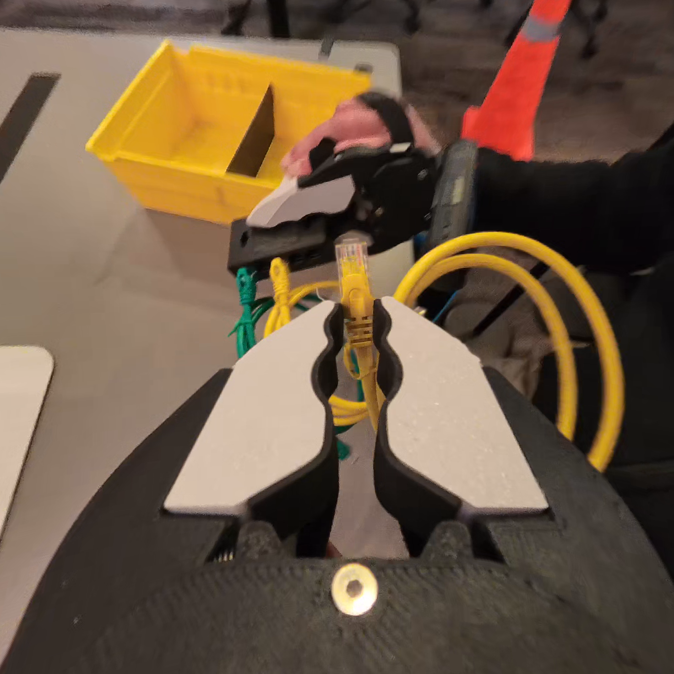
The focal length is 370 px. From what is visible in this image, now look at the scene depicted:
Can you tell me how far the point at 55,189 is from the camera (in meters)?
0.533

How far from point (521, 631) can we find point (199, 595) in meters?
0.041

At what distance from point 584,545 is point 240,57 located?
0.615 meters

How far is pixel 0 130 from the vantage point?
0.579m

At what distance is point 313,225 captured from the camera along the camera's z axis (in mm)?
286

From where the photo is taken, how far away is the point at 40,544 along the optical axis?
361 millimetres

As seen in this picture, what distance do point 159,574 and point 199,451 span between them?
2.2 cm

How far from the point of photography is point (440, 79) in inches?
67.99

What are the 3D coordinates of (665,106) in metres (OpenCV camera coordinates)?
(1.572, -1.100, 1.652)

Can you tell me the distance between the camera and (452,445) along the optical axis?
72 millimetres

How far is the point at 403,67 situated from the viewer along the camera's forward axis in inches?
69.50

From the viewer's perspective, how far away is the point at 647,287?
298mm

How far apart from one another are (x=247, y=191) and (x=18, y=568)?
1.388ft

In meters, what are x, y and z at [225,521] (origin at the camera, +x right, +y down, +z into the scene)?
(-0.018, 0.031, 0.063)

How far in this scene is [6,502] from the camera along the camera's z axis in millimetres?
373

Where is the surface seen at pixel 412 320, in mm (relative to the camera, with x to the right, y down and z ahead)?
(24, -5, 111)
